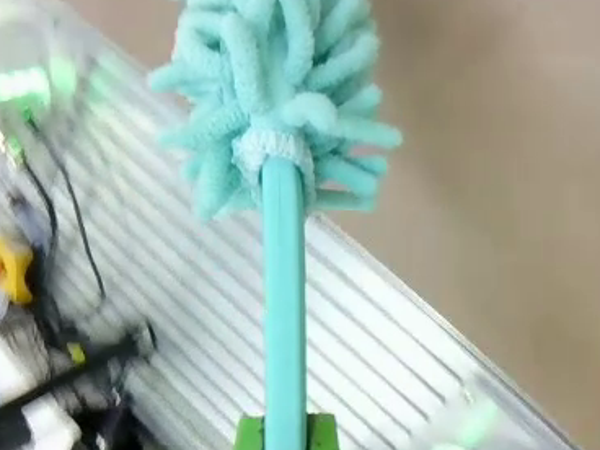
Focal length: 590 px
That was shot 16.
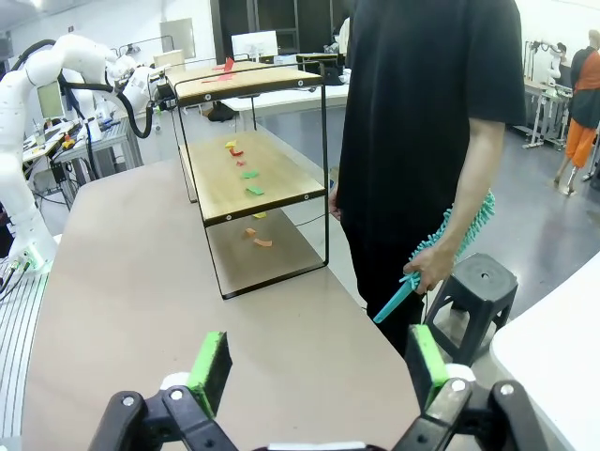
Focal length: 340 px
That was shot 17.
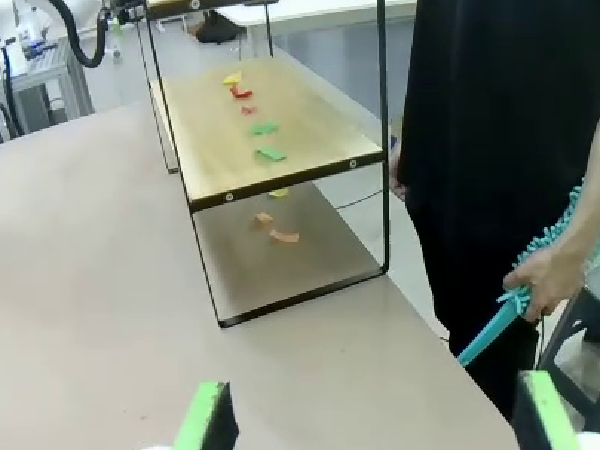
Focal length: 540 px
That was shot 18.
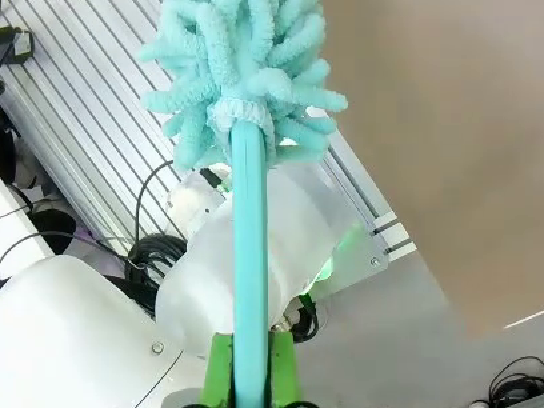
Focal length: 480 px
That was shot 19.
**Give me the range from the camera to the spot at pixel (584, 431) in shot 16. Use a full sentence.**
The estimated depth of the spot at pixel (584, 431) in shot 16 from the camera is 37.3 cm.

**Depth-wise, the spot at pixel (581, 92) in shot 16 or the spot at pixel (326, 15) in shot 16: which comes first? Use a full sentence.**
Comparing the spot at pixel (581, 92) in shot 16 and the spot at pixel (326, 15) in shot 16, the smaller distance from the camera belongs to the spot at pixel (326, 15) in shot 16.

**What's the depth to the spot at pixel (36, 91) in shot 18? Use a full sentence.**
Measured from the camera, the spot at pixel (36, 91) in shot 18 is 263.1 cm away.

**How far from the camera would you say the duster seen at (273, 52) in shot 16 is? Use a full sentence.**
Seen from the camera, the duster seen at (273, 52) in shot 16 lies at a depth of 14.4 cm.

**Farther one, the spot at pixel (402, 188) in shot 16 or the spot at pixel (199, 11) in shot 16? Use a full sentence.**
In terms of distance to the camera, between the spot at pixel (402, 188) in shot 16 and the spot at pixel (199, 11) in shot 16 the larger belongs to the spot at pixel (402, 188) in shot 16.

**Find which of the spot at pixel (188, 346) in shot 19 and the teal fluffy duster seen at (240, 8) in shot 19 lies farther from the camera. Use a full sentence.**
Between the spot at pixel (188, 346) in shot 19 and the teal fluffy duster seen at (240, 8) in shot 19, the one lying at greater depth is the spot at pixel (188, 346) in shot 19.

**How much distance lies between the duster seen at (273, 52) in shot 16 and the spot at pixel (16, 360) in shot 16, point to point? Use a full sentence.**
Measured point to point, the duster seen at (273, 52) in shot 16 and the spot at pixel (16, 360) in shot 16 are 78.5 cm apart.

